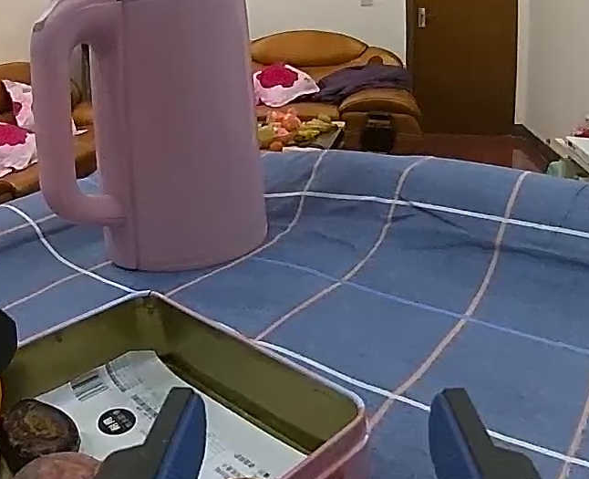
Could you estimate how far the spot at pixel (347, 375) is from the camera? It's about 28.3 cm away.
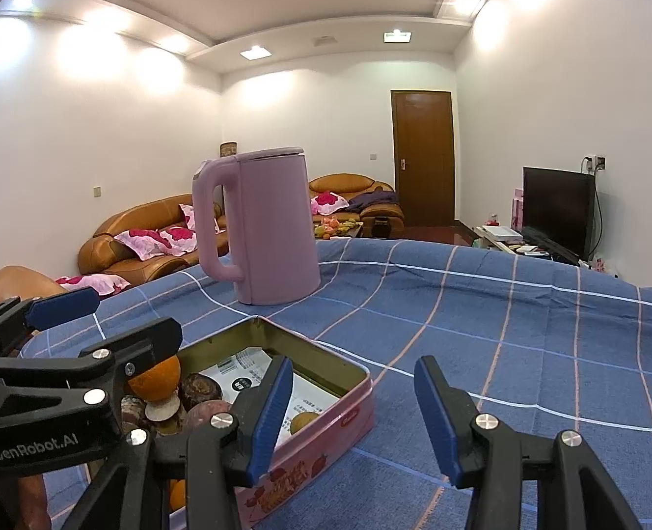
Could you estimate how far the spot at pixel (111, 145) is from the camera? It's about 221.9 cm away.
